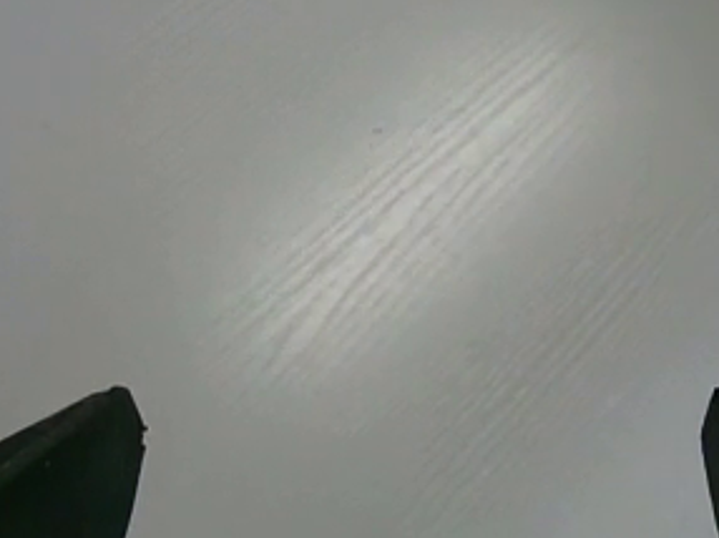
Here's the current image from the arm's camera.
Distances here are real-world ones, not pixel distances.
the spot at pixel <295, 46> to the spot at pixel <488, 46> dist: 7.7 cm
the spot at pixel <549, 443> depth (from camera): 36.5 cm
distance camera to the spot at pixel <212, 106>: 37.0 cm
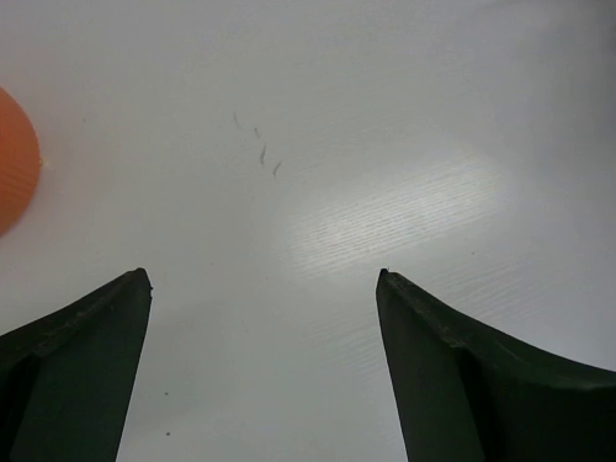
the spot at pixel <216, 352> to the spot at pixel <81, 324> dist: 32.1 cm
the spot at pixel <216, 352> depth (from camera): 40.7 cm
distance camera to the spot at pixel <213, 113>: 42.6 cm
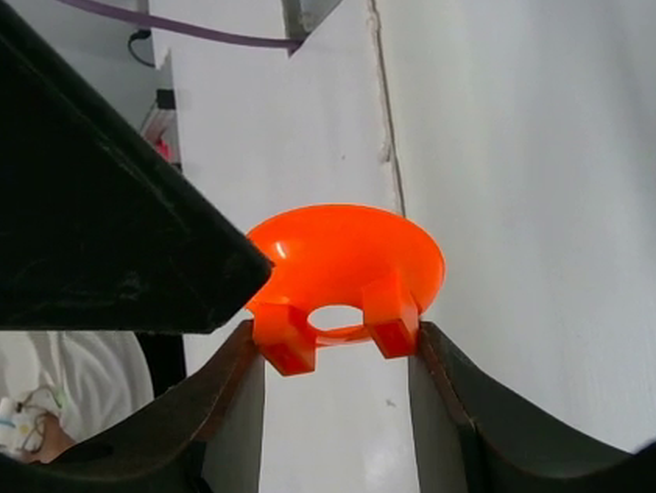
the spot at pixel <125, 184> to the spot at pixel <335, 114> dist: 39.3 cm
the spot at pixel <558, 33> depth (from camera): 27.4 cm
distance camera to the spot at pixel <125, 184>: 7.7 cm
